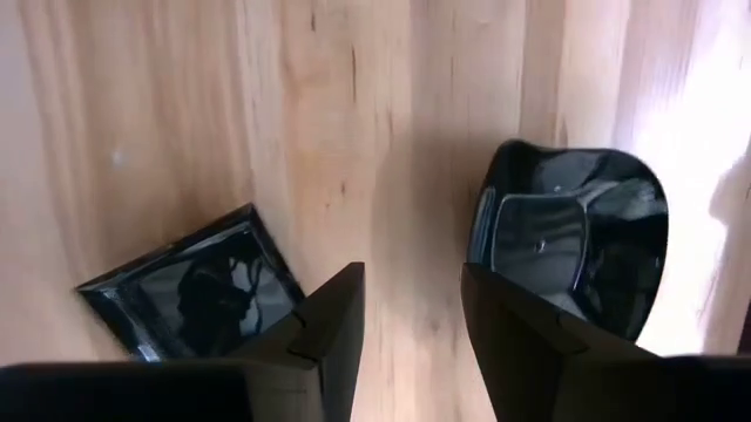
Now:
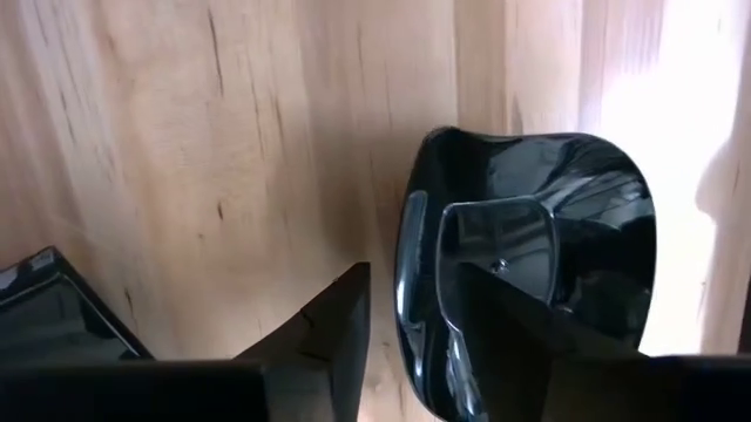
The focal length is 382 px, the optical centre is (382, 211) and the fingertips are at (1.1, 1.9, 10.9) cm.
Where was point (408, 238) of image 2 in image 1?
[481, 218]
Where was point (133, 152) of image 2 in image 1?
[292, 144]
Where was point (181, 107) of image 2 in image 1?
[327, 113]
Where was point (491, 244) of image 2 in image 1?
[537, 226]
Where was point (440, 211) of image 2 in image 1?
[500, 200]
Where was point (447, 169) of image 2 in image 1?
[511, 170]
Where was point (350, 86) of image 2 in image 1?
[442, 104]
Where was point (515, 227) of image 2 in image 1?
[556, 215]
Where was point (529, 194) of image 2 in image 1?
[569, 191]
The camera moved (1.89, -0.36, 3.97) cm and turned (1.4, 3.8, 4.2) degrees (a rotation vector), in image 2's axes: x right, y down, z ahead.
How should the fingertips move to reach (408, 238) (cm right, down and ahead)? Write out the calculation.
Match in image 1: (481, 218)
Lens distortion: small
With the camera's turn undone = (481, 218) rotated by (-1.4, -3.8, -4.2) degrees = (455, 221)
Parallax in x = 455 − 408 = 47 px
Pixels from centre = 455 − 382 = 73 px
Depth = (focal length × move right − pixels from centre × move ahead) ÷ parallax = (382 × 1.89 − 73 × 3.97) ÷ 47 = (721.98 − 289.81) ÷ 47 = 432.17 ÷ 47 = 9.2 cm
Right of the camera = (x − centre x) × depth ÷ focal length = (408 − 382) × 9.2 ÷ 382 = 0.6 cm
Down from the camera = (y − centre y) × depth ÷ focal length = (238 − 211) × 9.2 ÷ 382 = 0.7 cm
From the fingertips = (right, down, depth) − fingertips = (0.6, 0.7, 9.2) − (1.1, 1.9, 10.9) = (-0.5, -1.2, -1.7) cm
Between the fingers? maybe
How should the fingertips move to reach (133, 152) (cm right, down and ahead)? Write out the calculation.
Match in image 1: (292, 144)
Lens distortion: small
With the camera's turn undone = (292, 144) rotated by (-1.4, -3.8, -4.2) degrees = (261, 160)
Parallax in x = 261 − 133 = 128 px
Pixels from centre = 261 − 382 = -121 px
Depth = (focal length × move right − pixels from centre × move ahead) ÷ parallax = (382 × 1.89 − (-121) × 3.97) ÷ 128 = (721.98 − (-480.37)) ÷ 128 = 1202.35 ÷ 128 = 9.4 cm
Right of the camera = (x − centre x) × depth ÷ focal length = (133 − 382) × 9.4 ÷ 382 = -6.1 cm
Down from the camera = (y − centre y) × depth ÷ focal length = (152 − 211) × 9.4 ÷ 382 = -1.5 cm
From the fingertips = (right, down, depth) − fingertips = (-6.1, -1.5, 9.4) − (1.1, 1.9, 10.9) = (-7.2, -3.4, -1.5) cm
Between the fingers? no
